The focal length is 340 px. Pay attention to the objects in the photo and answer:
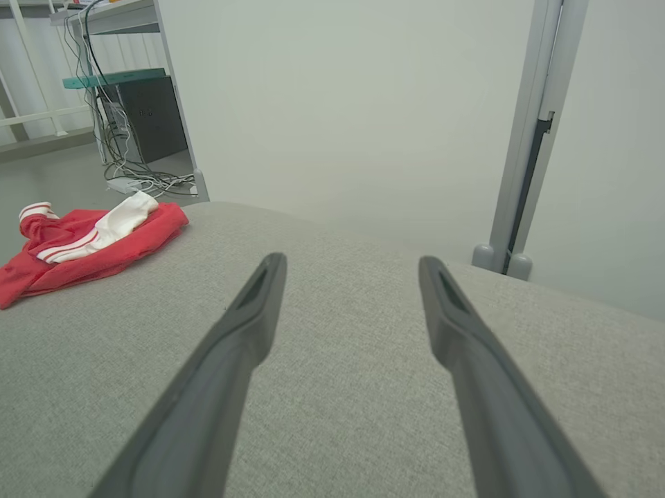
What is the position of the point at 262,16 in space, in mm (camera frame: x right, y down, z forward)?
(-155, -512, 743)

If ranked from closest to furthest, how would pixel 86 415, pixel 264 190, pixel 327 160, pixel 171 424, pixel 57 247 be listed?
pixel 171 424 < pixel 86 415 < pixel 57 247 < pixel 327 160 < pixel 264 190

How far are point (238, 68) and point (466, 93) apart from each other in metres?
0.578

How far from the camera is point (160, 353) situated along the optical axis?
0.297 m

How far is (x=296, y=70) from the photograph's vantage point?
751 mm

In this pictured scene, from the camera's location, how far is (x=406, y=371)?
10.18 inches

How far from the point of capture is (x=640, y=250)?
0.496 meters

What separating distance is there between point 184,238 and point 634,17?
667 millimetres

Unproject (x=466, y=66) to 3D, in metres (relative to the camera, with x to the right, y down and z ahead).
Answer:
(0.222, -0.304, 0.540)

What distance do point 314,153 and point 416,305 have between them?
0.587m

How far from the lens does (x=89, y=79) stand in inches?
62.25

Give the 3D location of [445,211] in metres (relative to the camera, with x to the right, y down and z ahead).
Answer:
(0.232, -0.078, 0.682)

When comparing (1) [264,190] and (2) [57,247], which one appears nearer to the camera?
(2) [57,247]

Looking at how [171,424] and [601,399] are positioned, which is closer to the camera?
[171,424]

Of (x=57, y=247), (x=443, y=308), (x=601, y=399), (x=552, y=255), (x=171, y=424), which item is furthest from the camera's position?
(x=552, y=255)

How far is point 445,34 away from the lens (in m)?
0.539

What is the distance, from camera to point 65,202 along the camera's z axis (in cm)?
145.3

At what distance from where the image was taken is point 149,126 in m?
1.852

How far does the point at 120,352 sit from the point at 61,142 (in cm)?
254.4

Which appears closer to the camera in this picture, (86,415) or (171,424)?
(171,424)

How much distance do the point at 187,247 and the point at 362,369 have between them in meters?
0.306

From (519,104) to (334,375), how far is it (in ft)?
1.692

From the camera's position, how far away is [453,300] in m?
0.089
